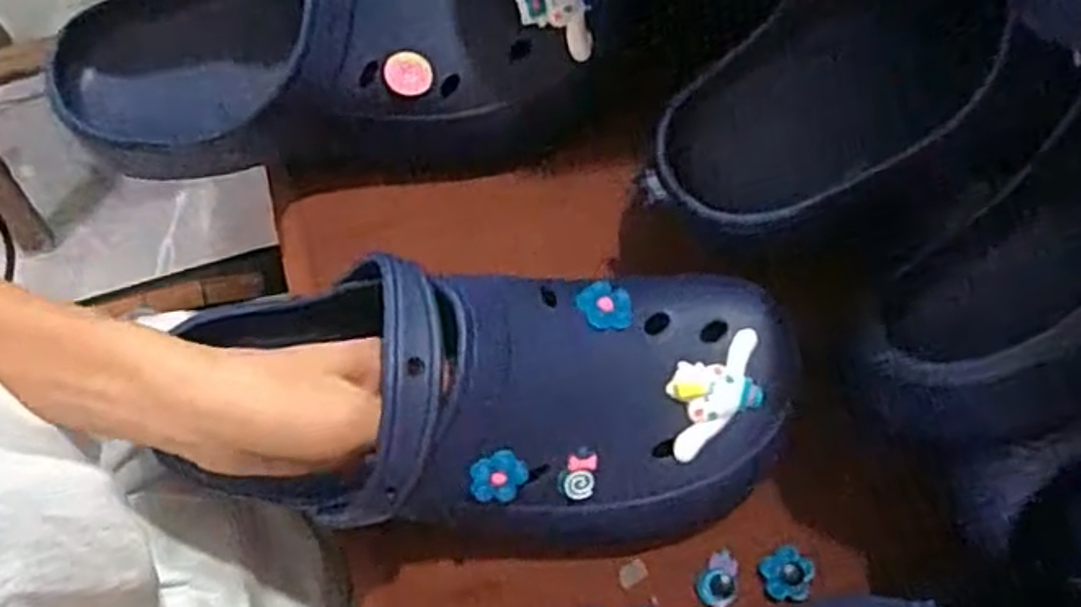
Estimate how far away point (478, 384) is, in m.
0.359
